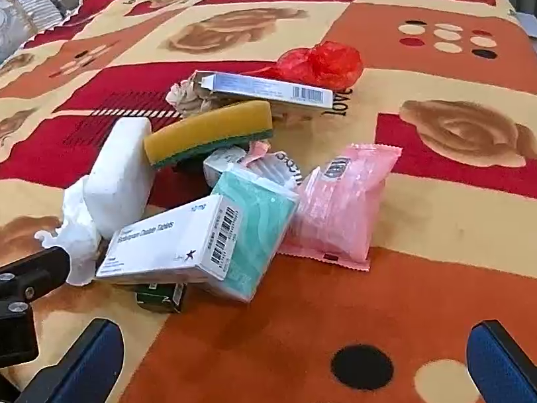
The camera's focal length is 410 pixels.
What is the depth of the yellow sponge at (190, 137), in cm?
30.7
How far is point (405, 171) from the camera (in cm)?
33.0
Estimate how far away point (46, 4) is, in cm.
101.1
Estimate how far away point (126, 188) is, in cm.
27.3
